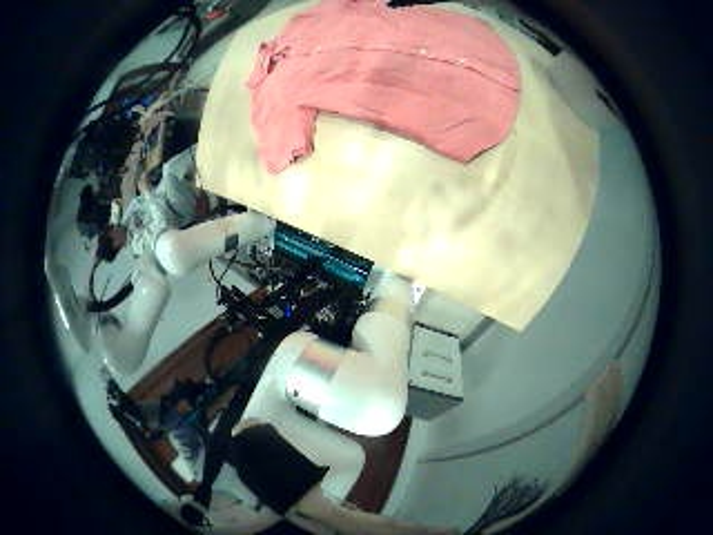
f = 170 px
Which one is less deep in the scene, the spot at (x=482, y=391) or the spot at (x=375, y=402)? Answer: the spot at (x=375, y=402)
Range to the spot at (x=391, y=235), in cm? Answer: 32.9 cm
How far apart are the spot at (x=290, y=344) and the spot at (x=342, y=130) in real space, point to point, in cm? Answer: 37.1 cm
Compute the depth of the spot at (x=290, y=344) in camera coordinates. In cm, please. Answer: 18.3 cm
